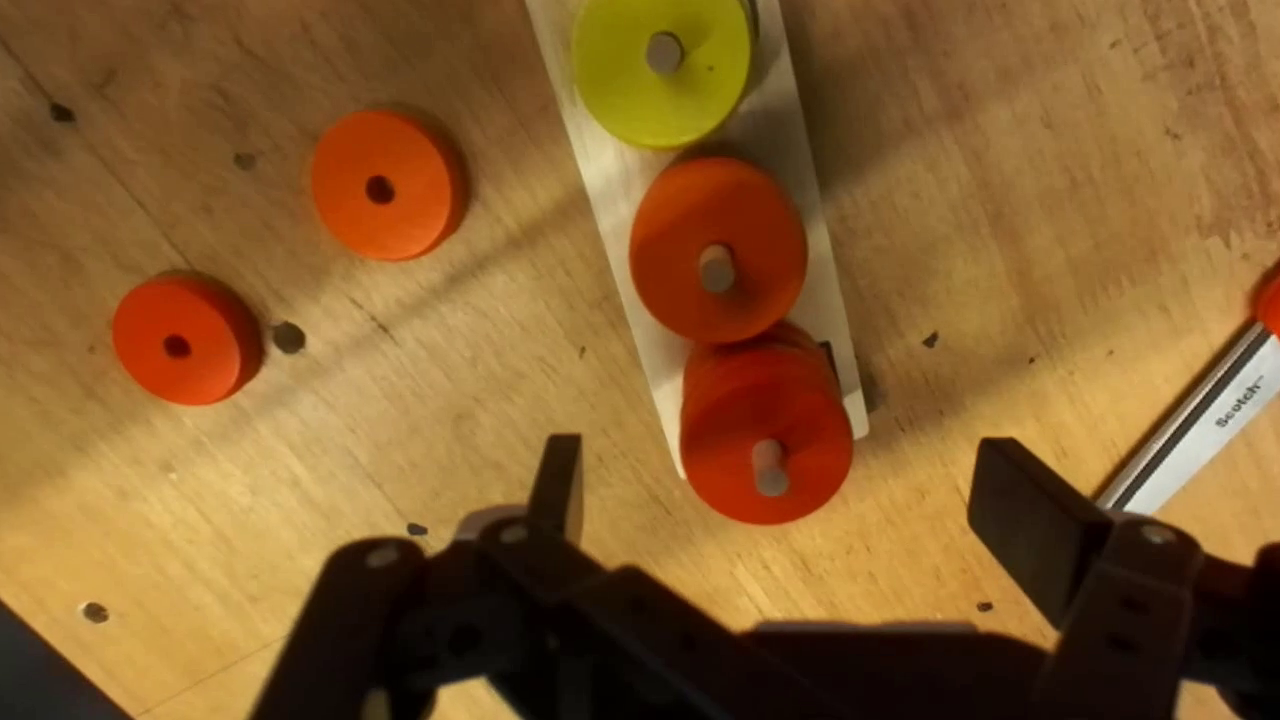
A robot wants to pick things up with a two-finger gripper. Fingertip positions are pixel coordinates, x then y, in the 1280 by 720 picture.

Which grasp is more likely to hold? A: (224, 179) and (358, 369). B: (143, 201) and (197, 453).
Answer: B

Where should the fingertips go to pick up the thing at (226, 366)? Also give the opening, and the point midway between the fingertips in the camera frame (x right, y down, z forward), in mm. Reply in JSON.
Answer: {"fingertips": [[121, 244], [261, 420]], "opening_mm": 59, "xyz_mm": [-125, -8, 205]}

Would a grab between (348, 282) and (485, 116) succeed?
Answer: Yes

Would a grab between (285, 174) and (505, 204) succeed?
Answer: Yes

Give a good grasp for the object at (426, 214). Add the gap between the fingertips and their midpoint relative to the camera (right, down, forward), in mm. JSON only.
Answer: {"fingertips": [[335, 67], [449, 288]], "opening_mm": 59, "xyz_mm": [-63, -46, 186]}

